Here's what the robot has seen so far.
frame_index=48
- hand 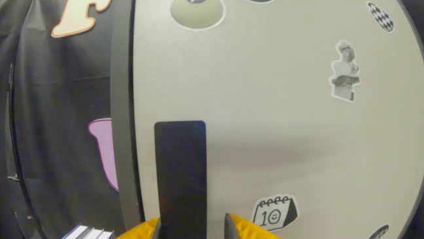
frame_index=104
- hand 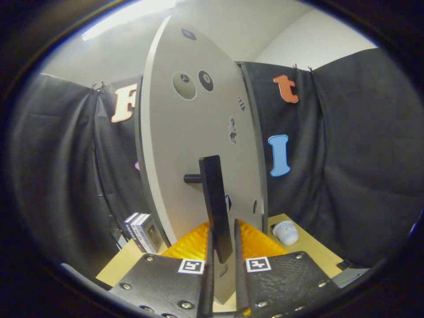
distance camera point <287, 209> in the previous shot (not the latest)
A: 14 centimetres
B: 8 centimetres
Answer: A
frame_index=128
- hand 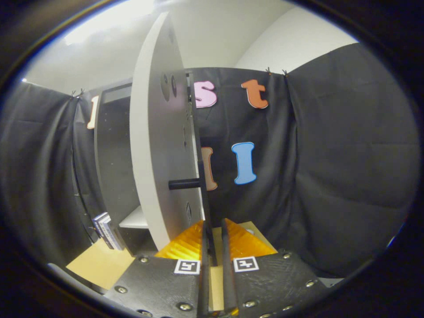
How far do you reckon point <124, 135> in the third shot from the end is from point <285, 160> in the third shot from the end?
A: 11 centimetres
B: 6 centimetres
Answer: A
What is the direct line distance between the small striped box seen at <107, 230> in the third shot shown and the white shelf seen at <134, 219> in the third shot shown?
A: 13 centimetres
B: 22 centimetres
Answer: A
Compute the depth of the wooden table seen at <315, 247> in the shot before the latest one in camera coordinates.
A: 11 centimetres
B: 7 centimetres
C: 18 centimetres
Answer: C
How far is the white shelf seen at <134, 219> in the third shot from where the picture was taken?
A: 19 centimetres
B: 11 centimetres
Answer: A
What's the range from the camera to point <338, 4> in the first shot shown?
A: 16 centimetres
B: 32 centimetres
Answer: A
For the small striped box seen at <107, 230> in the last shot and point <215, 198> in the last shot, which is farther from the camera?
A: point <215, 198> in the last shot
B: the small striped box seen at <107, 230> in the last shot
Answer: A
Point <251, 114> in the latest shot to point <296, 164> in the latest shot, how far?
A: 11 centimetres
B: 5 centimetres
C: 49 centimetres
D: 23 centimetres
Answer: C
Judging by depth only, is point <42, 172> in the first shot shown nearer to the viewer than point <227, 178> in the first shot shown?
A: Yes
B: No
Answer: B
